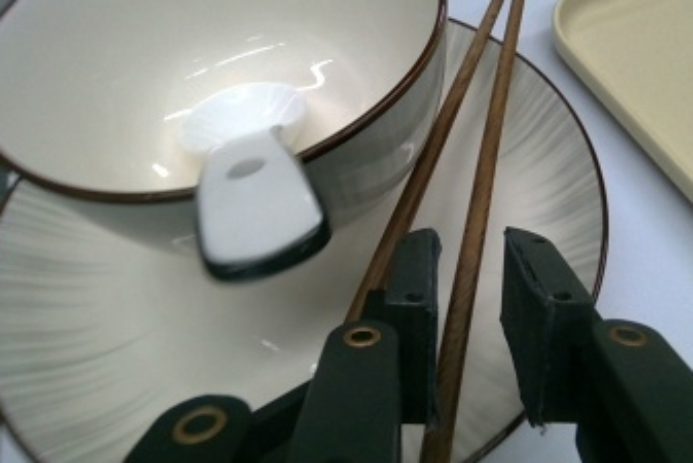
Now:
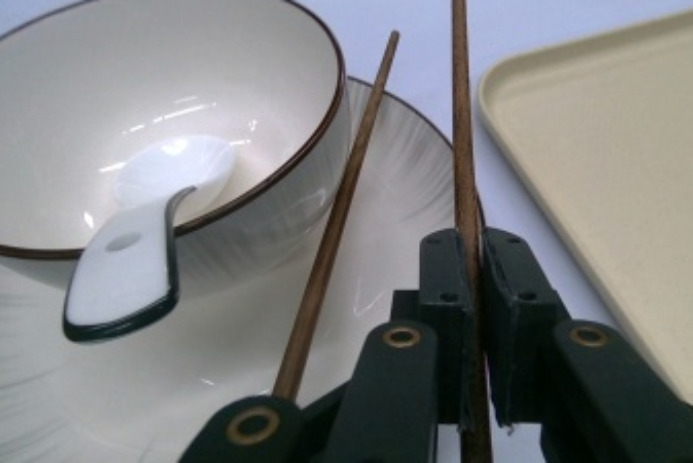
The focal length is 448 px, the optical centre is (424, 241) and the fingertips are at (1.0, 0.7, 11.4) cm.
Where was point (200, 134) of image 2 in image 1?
[264, 81]
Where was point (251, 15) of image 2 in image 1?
out of view
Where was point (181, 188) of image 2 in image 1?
[269, 127]
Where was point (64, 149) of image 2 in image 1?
[127, 94]
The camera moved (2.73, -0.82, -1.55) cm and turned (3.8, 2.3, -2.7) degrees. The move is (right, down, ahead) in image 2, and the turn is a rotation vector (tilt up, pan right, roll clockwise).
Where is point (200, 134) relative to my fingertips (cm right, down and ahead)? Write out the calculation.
Match in image 1: (264, 81)
Lens distortion: small
Corrected for the turn = (264, 81) rotated by (-3.8, -2.3, 2.7) degrees = (254, 104)
Parallax in x = 254 − 200 = 54 px
Pixels from centre = 254 − 424 = -170 px
Depth = (focal length × move right − pixels from centre × move ahead) / parallax = (448 × 2.73 − (-170) × (-1.55)) / 54 = (1223.04 − 263.5) / 54 = 959.54 / 54 = 17.8 cm
Right of the camera = (x − centre x) × depth / focal length = (200 − 424) × 17.8 / 448 = -8.9 cm
Down from the camera = (y − centre y) × depth / focal length = (134 − 241) × 17.8 / 448 = -4.3 cm
Offset = (right, down, depth) − fingertips = (-8.9, -4.3, 17.8) − (1.0, 0.7, 11.4) = (-9.9, -5.0, 6.4) cm
Would closing now pinch that exact spot? no
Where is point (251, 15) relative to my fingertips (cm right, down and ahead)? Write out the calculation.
Match in image 1: out of view, so can't triangulate
Estimated depth ≈ 16.0 cm
Right of the camera = (x − centre x) × depth / focal length = (251 − 424) × 16.0 / 448 = -6.2 cm
Down from the camera = (y − centre y) × depth / focal length = (15 − 241) × 16.0 / 448 = -8.1 cm
Offset = (right, down, depth) − fingertips = (-6.2, -8.1, 16.0) − (1.0, 0.7, 11.4) = (-7.2, -8.8, 4.6) cm
Would closing now pinch that exact spot? no
